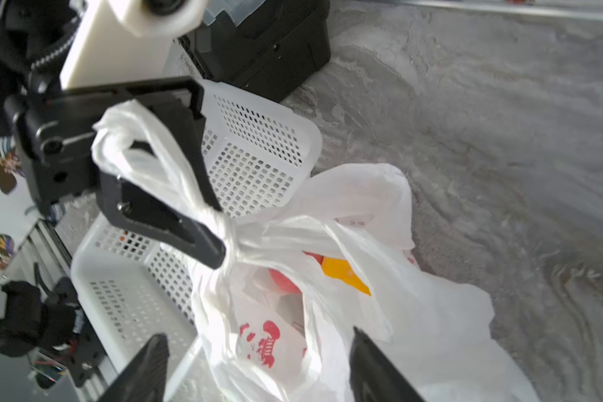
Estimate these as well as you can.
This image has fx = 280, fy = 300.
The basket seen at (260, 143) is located 38.8 cm from the end effector's fingertips.
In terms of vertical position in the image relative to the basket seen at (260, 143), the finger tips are further down.
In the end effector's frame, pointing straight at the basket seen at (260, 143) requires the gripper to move down.
